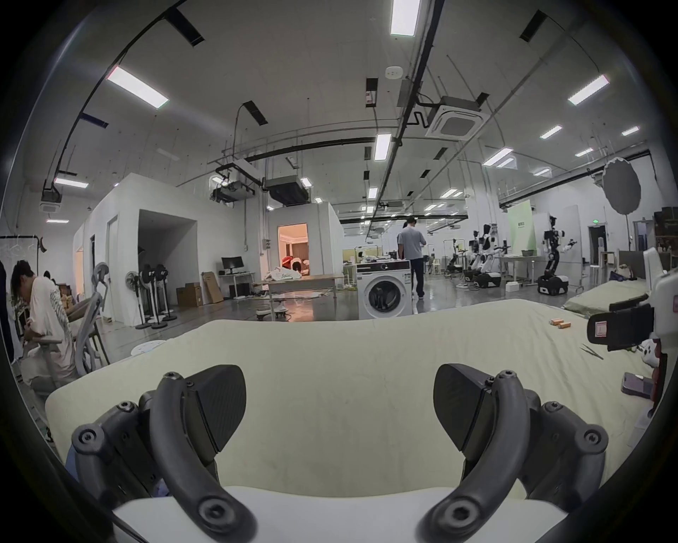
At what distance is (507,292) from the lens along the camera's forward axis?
10.718ft

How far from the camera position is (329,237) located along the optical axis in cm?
697.3

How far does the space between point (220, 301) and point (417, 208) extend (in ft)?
27.872

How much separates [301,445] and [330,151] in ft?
27.143

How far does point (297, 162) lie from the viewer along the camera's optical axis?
7134 mm

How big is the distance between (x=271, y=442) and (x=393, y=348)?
0.498 meters

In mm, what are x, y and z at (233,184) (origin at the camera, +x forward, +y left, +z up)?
(5225, 3252, 2703)

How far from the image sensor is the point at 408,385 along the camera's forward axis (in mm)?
419

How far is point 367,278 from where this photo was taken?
2.068 m

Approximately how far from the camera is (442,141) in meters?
5.948

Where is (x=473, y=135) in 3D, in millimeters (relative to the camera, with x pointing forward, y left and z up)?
(2786, -2662, 2728)

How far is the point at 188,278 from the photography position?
15.006ft

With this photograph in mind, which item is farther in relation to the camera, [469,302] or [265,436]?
[469,302]

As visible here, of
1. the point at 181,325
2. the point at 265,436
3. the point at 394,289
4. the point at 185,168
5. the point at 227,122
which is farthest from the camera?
the point at 185,168

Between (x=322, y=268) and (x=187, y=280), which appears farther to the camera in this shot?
(x=322, y=268)

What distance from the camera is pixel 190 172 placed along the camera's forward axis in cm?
597.2

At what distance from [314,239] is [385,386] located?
268.84 inches

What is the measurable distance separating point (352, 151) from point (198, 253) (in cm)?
652.1

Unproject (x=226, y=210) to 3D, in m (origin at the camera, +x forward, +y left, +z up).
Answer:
(5.792, 3.742, 2.032)

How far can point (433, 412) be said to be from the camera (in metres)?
0.308

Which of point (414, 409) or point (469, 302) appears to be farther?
point (469, 302)

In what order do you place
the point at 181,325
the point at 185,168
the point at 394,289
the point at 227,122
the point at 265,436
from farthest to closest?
the point at 185,168 → the point at 227,122 → the point at 181,325 → the point at 394,289 → the point at 265,436

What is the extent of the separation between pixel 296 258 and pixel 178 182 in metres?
6.154
